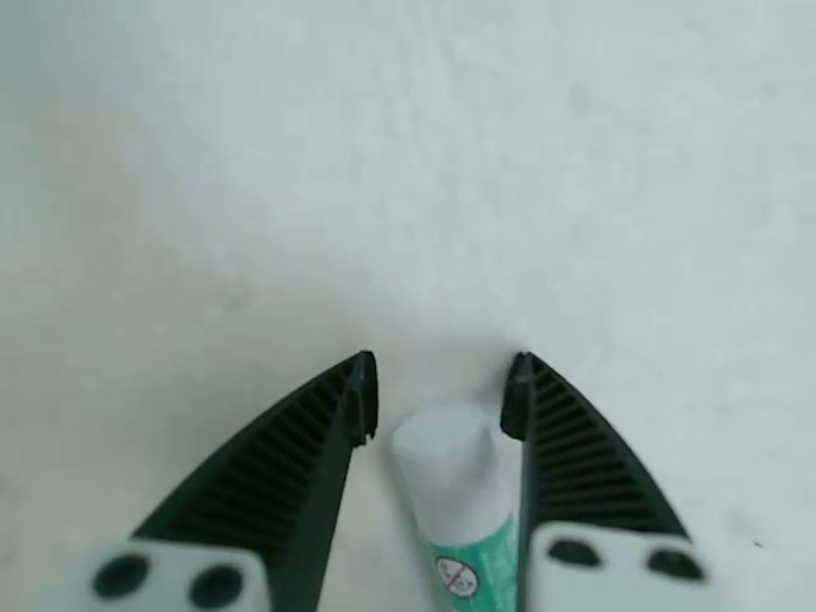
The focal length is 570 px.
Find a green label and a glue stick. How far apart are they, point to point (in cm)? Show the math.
Green label: at (477, 573), depth ≈ 13.9 cm
Glue stick: at (454, 487), depth ≈ 13.5 cm
Offset in the image plane ≈ 2.2 cm
Depth offset = 13.9 - 13.5 = 0.4 cm
Distance = √(offset in the image plane² + depth offset²) = √(2.2² + 0.4²) = 2.2 cm
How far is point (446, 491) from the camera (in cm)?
13.5
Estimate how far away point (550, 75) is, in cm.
12.5
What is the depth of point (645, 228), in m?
0.129
